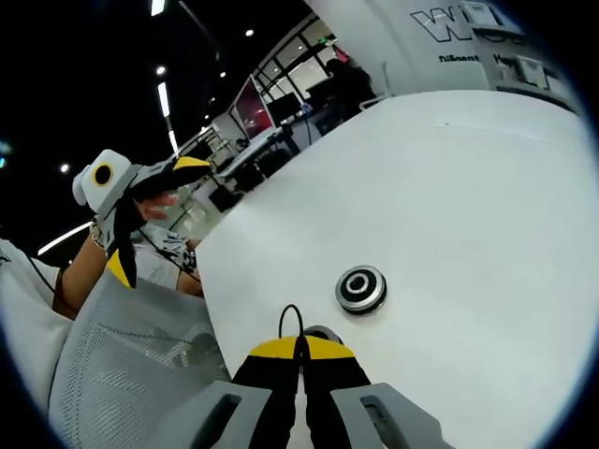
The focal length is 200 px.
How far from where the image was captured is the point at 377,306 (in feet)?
0.466

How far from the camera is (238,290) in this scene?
0.875 ft

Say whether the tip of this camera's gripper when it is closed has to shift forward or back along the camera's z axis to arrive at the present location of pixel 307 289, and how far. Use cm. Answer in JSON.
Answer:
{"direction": "forward", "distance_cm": 7.9}

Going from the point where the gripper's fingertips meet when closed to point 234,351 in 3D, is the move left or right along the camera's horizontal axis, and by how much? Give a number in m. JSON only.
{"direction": "left", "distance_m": 0.081}

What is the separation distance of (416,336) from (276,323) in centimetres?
13.6

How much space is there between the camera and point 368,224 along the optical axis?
0.224 m

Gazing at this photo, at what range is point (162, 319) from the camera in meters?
0.212

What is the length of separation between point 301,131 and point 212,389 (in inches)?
80.94

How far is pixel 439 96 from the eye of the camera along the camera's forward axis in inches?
17.29

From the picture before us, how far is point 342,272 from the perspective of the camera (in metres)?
0.196

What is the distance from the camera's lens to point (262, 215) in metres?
0.408

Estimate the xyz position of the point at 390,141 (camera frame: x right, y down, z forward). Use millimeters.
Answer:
(186, -200, 351)

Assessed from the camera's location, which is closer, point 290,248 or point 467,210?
point 467,210

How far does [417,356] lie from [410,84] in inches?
74.36

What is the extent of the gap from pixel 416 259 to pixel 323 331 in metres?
0.103

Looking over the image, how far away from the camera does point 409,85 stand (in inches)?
44.06

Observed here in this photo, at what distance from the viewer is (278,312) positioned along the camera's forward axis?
201 millimetres

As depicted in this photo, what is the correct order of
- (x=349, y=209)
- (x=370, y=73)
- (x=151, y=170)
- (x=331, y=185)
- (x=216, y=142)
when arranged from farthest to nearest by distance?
(x=216, y=142)
(x=370, y=73)
(x=331, y=185)
(x=349, y=209)
(x=151, y=170)

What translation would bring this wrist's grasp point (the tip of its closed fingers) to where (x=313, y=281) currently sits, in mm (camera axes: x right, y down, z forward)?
(8, -14, 83)

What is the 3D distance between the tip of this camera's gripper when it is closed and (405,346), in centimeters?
7.4

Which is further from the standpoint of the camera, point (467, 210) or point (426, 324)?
point (467, 210)

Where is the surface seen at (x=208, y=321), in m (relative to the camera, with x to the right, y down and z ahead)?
(-0.150, 0.135, 0.270)

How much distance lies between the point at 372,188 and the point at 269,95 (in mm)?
3854

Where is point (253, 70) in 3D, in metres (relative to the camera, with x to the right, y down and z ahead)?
(-0.911, -3.097, 2.631)

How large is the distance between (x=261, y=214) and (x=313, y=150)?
0.313 metres

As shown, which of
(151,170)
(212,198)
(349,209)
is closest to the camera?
(151,170)

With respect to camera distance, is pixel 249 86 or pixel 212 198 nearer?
pixel 249 86
